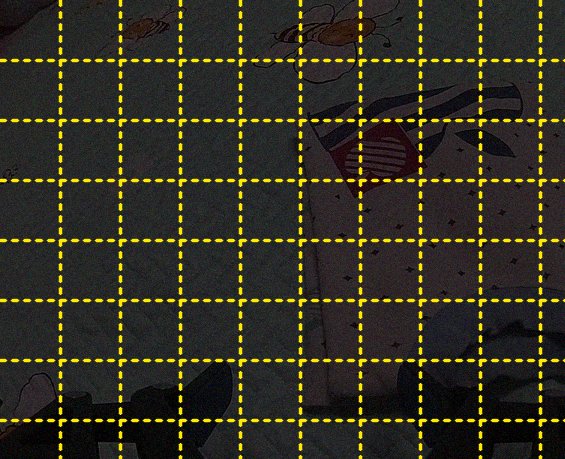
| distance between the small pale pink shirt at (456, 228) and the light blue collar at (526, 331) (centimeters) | 7.1 |
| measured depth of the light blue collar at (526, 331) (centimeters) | 17.4 |
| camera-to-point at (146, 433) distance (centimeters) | 7.3 |
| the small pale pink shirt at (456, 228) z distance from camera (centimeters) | 21.6 |
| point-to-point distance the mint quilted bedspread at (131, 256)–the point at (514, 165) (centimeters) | 27.5 |
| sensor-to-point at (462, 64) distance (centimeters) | 32.3 |
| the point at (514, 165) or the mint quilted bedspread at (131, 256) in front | point at (514, 165) |
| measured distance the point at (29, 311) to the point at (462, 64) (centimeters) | 43.7 |
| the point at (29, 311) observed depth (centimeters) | 28.7 |
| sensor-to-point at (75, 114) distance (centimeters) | 44.3 |
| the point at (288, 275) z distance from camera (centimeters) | 24.8 |
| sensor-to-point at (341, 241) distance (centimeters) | 22.9 |
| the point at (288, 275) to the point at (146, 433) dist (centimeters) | 17.8 |
